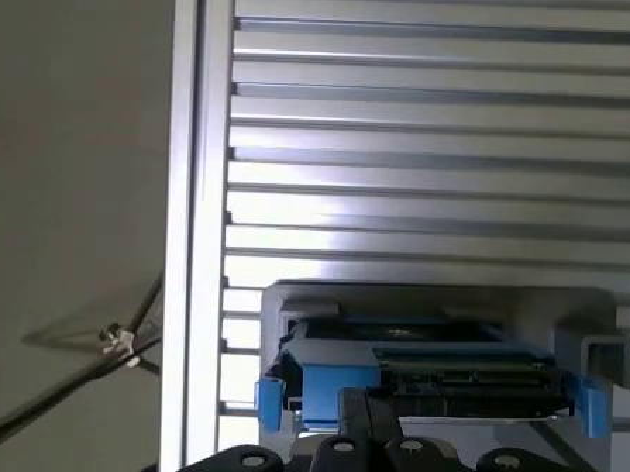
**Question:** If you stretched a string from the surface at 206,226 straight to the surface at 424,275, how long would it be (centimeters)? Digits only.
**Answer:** 13.8

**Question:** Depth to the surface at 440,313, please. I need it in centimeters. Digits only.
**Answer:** 34.2

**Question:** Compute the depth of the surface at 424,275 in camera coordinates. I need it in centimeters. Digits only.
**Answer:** 34.3

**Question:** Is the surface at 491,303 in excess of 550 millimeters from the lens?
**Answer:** no

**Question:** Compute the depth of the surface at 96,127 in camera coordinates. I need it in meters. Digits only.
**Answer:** 1.173

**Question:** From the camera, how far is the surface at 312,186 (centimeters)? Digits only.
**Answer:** 34.6

